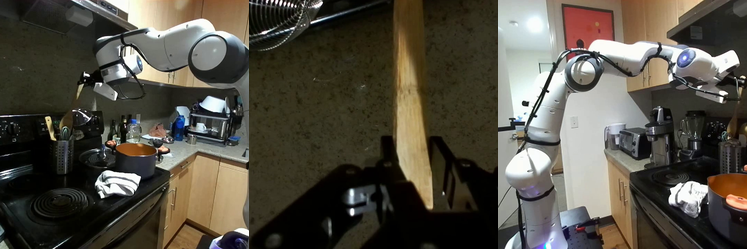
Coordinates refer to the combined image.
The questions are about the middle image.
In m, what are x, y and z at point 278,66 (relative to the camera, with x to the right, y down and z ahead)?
(-0.168, -0.103, 0.443)

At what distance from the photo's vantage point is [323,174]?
0.460 metres

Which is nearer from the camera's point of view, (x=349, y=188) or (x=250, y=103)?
(x=349, y=188)

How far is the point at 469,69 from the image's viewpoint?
1.565 feet

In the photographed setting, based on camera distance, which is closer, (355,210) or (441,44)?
(355,210)

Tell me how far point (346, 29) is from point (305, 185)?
11.40 inches

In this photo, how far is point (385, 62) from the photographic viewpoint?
461 millimetres

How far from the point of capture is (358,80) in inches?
18.04

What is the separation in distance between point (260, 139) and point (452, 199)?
0.397 metres

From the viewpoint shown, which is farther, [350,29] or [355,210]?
[350,29]

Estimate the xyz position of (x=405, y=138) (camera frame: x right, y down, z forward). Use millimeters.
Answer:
(21, 9, 167)

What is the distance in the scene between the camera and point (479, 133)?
48.4 centimetres

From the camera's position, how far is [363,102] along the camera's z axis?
1.512 feet

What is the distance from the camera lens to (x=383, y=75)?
46.2 centimetres

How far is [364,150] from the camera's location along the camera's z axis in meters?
0.465

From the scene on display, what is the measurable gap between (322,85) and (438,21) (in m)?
0.241
